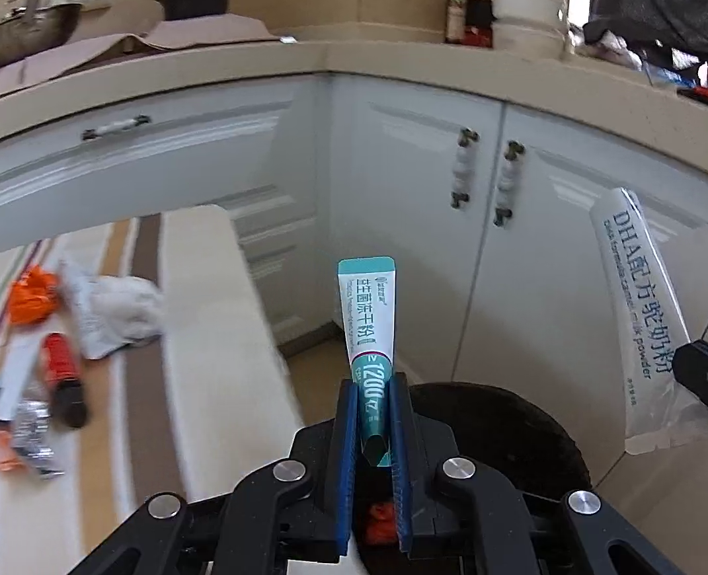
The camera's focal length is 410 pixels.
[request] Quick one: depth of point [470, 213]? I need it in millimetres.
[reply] 571 mm
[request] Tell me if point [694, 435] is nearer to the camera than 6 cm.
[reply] nope
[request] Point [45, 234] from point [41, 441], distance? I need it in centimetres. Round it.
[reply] 54 cm
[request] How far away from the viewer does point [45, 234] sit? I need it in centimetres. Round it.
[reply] 53 cm
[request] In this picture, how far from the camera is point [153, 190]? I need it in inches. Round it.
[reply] 25 in
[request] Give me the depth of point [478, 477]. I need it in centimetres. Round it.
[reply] 7 cm
